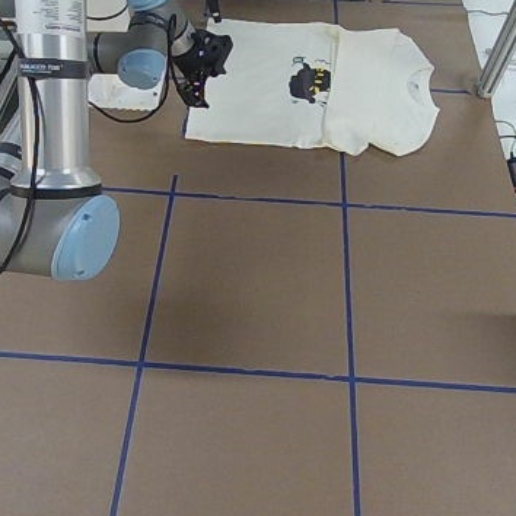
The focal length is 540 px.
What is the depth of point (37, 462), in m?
0.924
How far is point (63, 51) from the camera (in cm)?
65.3
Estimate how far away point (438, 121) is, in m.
1.389
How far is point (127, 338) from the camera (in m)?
1.051
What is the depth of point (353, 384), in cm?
100.2
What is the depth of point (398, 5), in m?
1.688
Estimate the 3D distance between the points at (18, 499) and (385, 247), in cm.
84.1
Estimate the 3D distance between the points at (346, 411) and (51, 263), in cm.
59.6
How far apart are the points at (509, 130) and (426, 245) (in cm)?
56.3
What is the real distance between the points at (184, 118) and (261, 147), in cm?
22.3
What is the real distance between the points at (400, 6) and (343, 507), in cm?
142.2
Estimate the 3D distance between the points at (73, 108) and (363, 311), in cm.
69.6
